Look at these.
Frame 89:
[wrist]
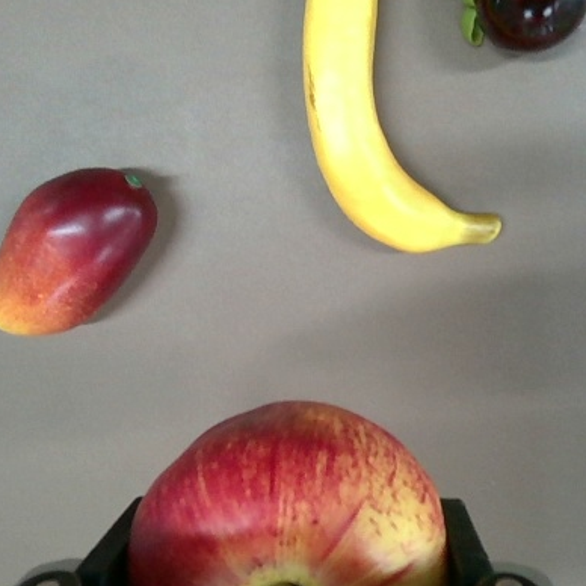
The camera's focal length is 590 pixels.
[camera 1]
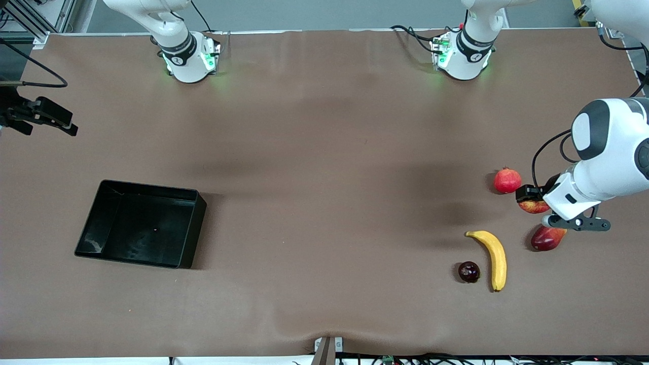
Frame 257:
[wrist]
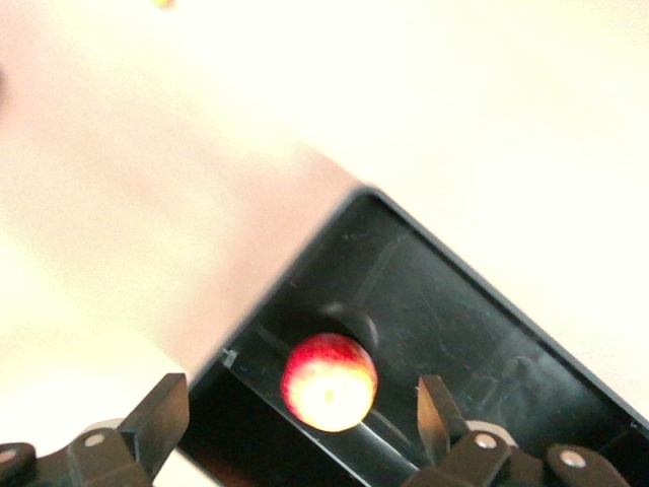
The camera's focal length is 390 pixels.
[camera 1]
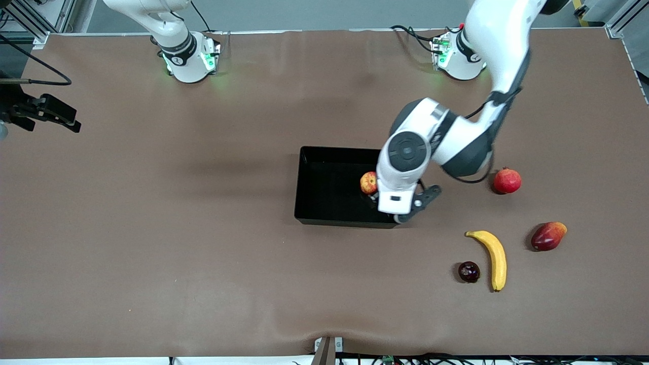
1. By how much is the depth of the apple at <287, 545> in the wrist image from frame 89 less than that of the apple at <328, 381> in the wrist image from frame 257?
7.0 in
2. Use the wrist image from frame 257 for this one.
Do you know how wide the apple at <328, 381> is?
2.9 in
